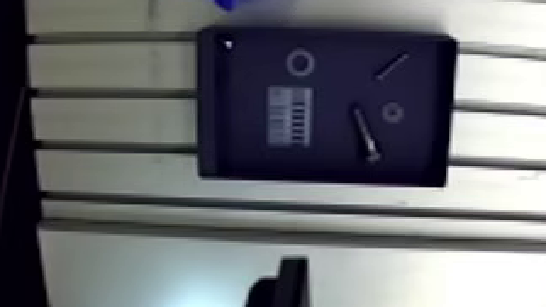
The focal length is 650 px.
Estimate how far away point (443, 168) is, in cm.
54.4
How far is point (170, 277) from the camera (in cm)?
59.2
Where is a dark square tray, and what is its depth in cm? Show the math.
Location: (236, 155)
Opposite edges: (197, 101), (453, 109)
Size in pixels = sqrt((453 - 197)^2 + (109 - 101)^2) = 256 px
Physical size: about 21.1 cm
Distance = focal length * physical size / size in pixels = 650 * 21.1 / 256 = 53.6 cm
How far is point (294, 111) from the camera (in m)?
0.546
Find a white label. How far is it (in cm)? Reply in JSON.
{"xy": [290, 121], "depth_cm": 54.9}
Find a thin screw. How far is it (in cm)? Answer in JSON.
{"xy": [394, 66], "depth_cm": 53.3}
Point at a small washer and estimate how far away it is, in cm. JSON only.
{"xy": [394, 109], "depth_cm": 54.7}
